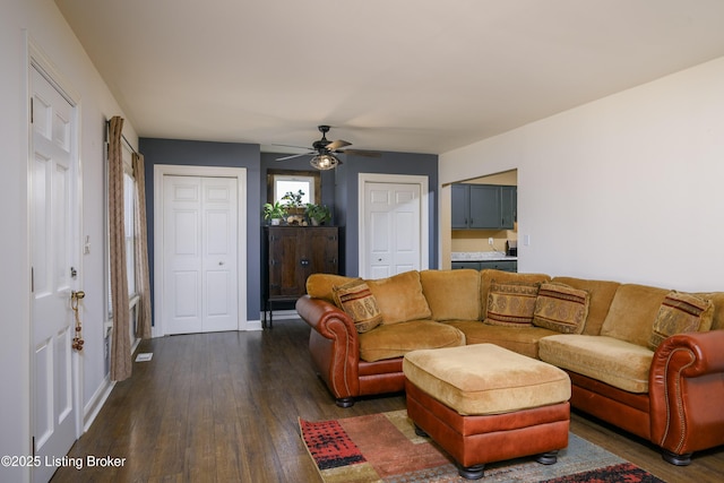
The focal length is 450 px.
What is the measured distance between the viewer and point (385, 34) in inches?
110

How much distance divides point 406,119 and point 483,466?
351cm

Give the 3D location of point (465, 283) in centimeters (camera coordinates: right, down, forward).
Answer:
(101, 41, 440)

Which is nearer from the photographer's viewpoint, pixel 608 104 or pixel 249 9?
pixel 249 9

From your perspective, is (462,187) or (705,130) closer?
(705,130)

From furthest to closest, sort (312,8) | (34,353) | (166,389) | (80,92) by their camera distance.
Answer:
(166,389), (80,92), (312,8), (34,353)

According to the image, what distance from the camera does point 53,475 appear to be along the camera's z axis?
233cm

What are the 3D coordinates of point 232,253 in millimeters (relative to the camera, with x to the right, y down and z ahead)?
(-1729, 166, 6023)

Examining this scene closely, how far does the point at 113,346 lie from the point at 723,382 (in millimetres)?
4162

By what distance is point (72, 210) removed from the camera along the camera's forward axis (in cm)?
276

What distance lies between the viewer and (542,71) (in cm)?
343

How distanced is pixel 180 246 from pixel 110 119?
7.66 ft

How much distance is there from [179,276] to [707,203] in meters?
5.57

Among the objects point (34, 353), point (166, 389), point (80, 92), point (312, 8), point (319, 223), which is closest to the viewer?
point (34, 353)

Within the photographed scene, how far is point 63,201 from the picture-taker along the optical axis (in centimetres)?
262

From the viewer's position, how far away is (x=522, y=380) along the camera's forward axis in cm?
236

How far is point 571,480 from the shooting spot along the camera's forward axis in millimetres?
2273

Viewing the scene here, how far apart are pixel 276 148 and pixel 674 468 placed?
5.63 m

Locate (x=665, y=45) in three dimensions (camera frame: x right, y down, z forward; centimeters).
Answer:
(198, -128, 295)

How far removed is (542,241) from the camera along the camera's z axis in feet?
15.9

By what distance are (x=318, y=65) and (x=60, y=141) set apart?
1.73m

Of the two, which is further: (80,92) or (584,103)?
(584,103)

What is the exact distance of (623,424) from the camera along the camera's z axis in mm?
2744
